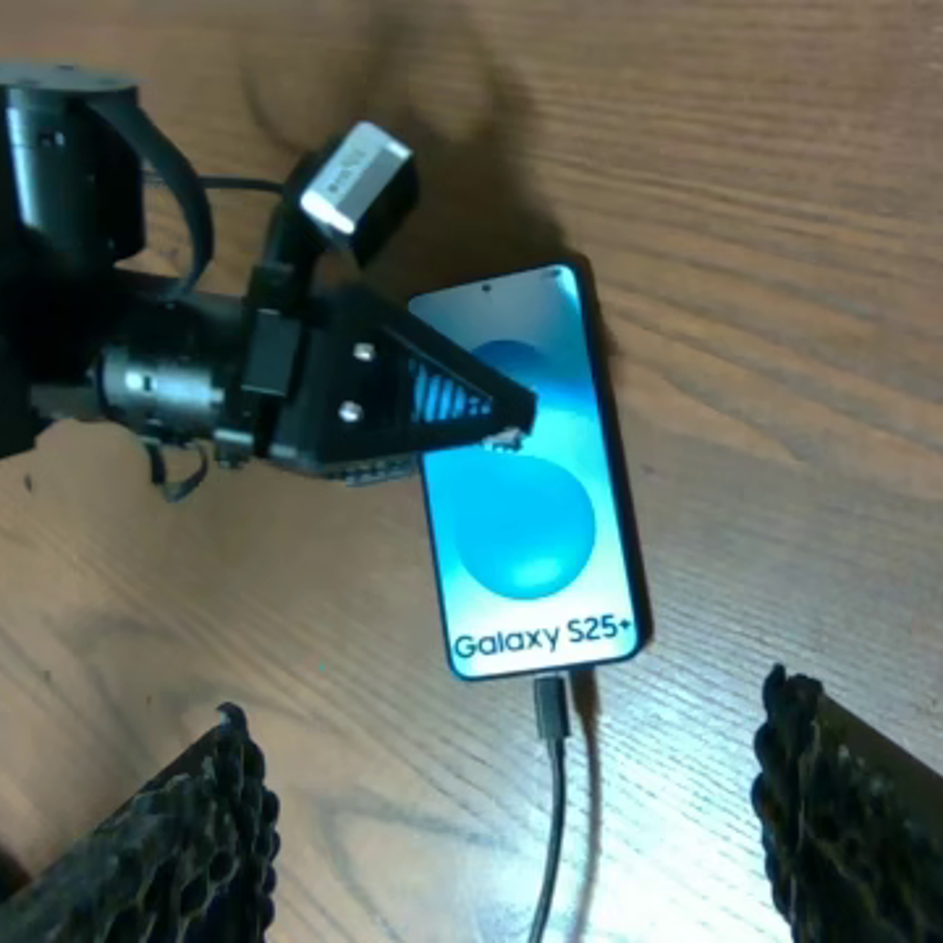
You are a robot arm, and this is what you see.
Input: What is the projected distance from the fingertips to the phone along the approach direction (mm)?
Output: 226 millimetres
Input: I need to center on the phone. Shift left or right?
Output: right
